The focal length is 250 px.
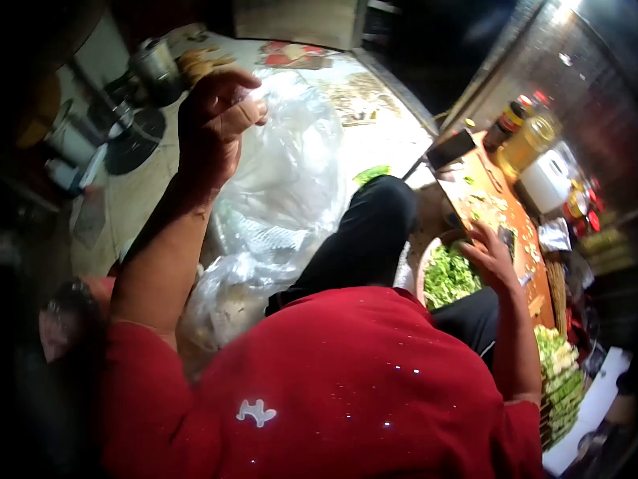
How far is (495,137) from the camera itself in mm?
653

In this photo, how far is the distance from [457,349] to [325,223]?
0.255 m

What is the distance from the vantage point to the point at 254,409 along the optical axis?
15.9 cm

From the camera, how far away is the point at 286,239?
2.321 ft

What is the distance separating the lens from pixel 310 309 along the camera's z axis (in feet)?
0.888

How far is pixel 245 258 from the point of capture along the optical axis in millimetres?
652

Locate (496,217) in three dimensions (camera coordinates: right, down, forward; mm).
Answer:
(577, -65, 644)

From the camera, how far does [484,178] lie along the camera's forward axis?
67.1cm

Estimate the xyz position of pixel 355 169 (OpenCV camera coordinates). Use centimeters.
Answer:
(14.1, -26.9, 91.6)

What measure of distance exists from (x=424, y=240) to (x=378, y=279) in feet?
1.698

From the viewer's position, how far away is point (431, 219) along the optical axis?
35.43 inches

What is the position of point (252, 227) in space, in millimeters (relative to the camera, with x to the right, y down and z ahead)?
(-189, -33, 676)

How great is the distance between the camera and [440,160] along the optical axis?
25.99 inches

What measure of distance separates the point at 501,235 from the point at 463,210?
16.5 cm

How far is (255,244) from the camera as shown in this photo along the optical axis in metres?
0.697
